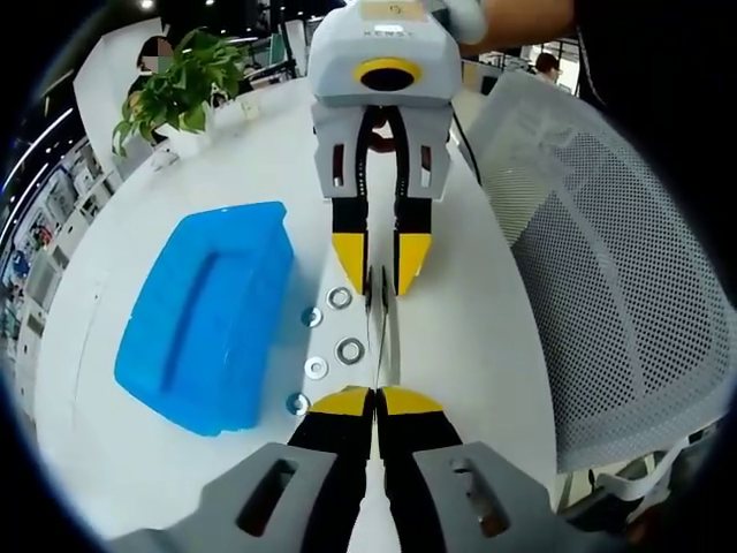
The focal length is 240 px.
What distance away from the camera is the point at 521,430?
0.11 meters

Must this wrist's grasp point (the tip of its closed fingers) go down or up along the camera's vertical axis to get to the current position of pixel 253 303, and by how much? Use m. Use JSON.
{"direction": "up", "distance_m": 0.043}

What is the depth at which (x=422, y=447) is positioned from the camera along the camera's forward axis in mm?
59

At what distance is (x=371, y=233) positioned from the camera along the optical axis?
0.722 feet

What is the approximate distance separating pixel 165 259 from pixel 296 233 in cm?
13.3

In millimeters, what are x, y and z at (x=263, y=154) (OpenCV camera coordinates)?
(-193, -216, 355)

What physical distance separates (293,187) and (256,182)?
7.1 centimetres

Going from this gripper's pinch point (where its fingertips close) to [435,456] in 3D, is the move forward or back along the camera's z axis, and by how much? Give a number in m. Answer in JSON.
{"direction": "back", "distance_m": 0.064}

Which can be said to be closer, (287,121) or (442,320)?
(442,320)

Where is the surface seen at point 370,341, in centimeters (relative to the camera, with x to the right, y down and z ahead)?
(-0.2, 4.3, 16.1)

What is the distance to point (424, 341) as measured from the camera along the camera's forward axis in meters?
0.16

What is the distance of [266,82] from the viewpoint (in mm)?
1911

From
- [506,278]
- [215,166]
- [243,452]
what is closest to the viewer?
[243,452]

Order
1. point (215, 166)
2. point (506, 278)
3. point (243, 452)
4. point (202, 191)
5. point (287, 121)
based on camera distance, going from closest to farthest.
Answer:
point (243, 452), point (506, 278), point (202, 191), point (215, 166), point (287, 121)

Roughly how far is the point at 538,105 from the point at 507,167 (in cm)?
10.7

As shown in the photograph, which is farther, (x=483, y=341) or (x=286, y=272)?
(x=286, y=272)

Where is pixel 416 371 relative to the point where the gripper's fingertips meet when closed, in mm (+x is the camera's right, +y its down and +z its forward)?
(24, 1, 31)

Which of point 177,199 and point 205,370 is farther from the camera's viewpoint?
point 177,199

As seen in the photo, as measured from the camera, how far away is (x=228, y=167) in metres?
0.35

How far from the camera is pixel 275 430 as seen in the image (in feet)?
0.41

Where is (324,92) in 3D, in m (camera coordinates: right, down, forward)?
(-0.025, -0.094, 0.095)

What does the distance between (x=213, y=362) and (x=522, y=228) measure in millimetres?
371

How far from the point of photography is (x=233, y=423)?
0.10 m

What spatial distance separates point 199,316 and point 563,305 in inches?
12.82

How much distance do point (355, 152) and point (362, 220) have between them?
0.140 feet

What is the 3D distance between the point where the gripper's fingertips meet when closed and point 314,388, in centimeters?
5.1

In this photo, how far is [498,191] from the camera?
30.0 centimetres
